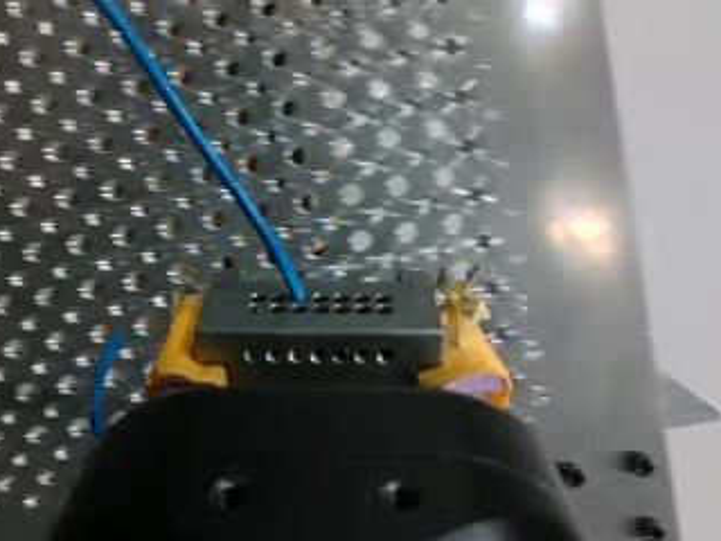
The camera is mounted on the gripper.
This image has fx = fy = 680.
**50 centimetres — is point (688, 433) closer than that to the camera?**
yes

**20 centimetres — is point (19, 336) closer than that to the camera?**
no

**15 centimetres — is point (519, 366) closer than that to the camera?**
no

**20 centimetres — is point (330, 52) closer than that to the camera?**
no

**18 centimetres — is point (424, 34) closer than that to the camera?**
no

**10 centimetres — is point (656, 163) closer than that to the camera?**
no

